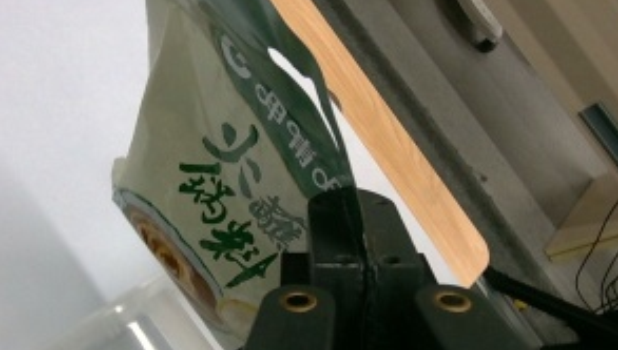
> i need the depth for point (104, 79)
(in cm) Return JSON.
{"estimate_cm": 36.0}
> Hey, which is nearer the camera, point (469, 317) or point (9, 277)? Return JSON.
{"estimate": "point (469, 317)"}
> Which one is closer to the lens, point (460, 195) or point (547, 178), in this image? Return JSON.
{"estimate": "point (460, 195)"}
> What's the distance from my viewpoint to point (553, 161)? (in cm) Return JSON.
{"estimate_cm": 175.7}
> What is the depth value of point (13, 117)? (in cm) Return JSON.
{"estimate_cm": 31.5}
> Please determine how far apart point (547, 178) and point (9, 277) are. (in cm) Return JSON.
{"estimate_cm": 177.5}
